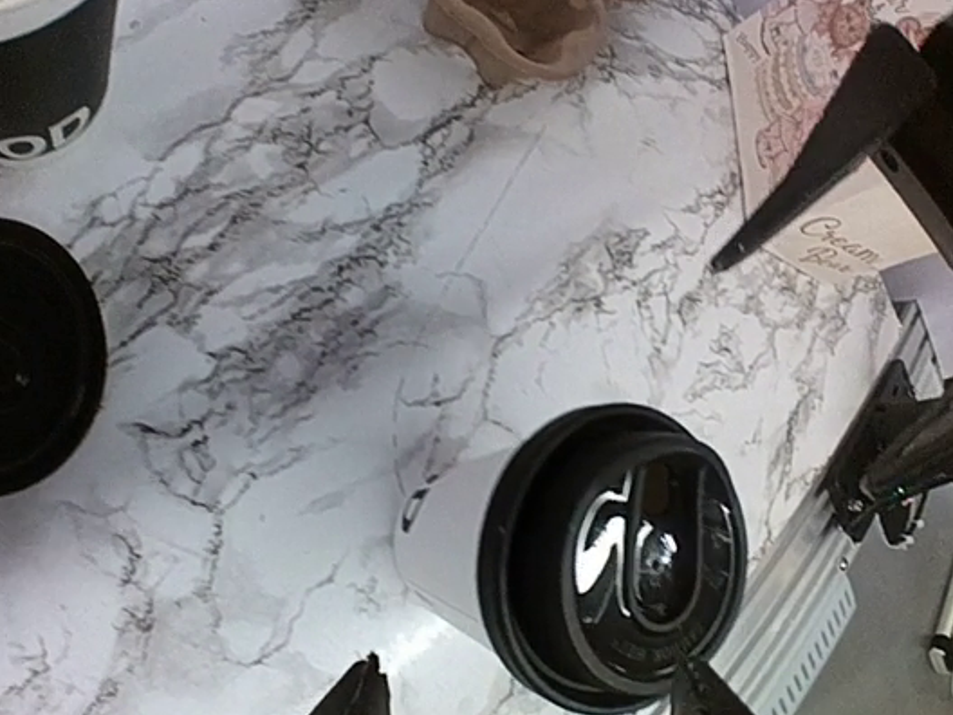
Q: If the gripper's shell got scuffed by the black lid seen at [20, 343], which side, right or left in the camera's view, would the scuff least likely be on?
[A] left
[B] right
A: B
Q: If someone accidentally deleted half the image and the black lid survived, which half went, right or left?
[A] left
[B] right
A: B
